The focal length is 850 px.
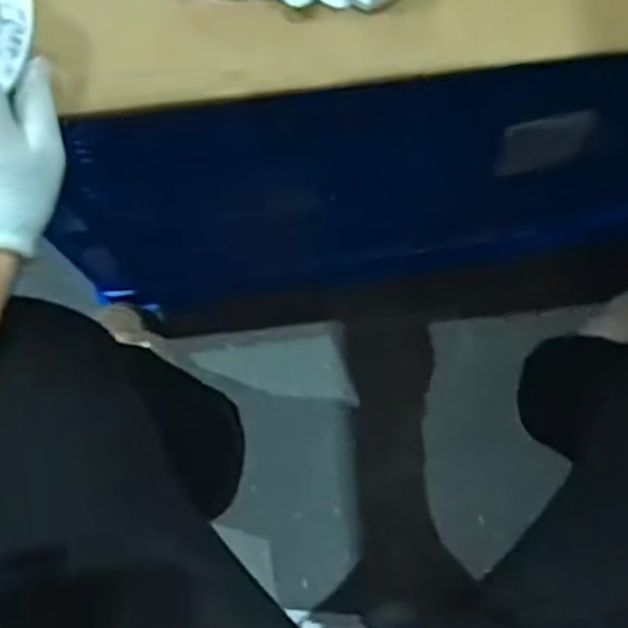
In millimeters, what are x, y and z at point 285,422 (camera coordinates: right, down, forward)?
(-31, 120, 946)

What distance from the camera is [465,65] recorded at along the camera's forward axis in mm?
505

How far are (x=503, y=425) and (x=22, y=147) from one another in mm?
658

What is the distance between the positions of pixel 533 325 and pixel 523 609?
47.6 cm

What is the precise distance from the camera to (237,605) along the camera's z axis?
20.32 inches

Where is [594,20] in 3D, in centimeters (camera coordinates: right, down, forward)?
(16.7, -17.5, 49.6)

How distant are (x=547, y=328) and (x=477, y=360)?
92mm

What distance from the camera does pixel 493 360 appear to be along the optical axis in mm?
965

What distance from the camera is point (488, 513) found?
3.050 ft

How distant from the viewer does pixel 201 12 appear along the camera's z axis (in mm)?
495

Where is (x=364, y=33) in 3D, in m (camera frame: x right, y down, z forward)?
(0.031, -0.167, 0.501)

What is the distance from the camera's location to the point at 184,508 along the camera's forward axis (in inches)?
21.03

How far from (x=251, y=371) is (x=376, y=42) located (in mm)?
529

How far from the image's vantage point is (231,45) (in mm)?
492

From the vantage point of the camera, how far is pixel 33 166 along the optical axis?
456 millimetres

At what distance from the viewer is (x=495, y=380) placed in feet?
3.162
